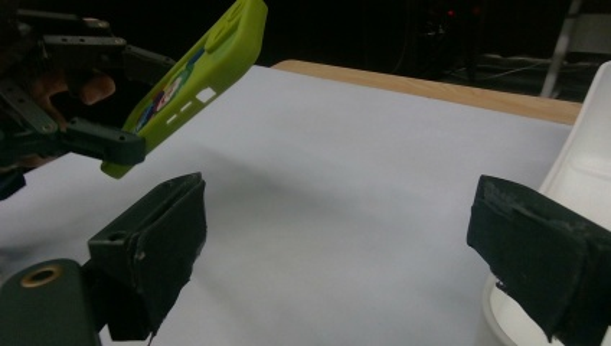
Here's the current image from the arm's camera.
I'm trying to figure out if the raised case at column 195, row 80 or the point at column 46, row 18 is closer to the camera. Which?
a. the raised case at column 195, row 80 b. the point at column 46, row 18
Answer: a
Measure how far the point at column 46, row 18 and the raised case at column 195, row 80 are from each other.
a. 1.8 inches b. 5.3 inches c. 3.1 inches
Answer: b
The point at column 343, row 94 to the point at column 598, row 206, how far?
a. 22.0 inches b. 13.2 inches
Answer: b
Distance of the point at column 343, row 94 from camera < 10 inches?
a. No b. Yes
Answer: a
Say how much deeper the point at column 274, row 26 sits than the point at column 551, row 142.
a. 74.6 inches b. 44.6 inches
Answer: b
